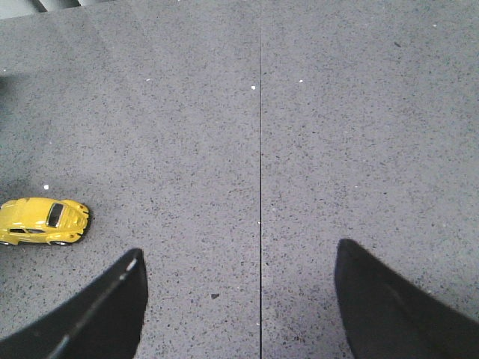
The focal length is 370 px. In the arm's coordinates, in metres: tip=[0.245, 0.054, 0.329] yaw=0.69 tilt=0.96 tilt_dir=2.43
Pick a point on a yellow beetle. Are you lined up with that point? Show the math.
Yellow beetle: pixel (32, 220)
Where the gripper would land if lowered vertically: below the image
Offset right in the image ≈ -0.257 m
Offset up in the image ≈ 0.130 m
Image right, in the arm's axes = (cos(yaw), sin(yaw)) = (cos(0.69), sin(0.69)) = (0.771, 0.637)
Image up, in the arm's axes = (-sin(yaw), cos(yaw)) = (-0.637, 0.771)
Move = offset right × image right + offset up × image up = -0.257 × (0.771, 0.637) + 0.130 × (-0.637, 0.771) = (-0.281, -0.063) m
Target = tip + move = (0.245, 0.054) + (-0.281, -0.063) = (-0.036, -0.009) m
Distance to move = √((-0.281)² + (-0.063)²) = 0.288 m
Lined up (within 0.02 m)? 0.288 ≥ 0.02, so no
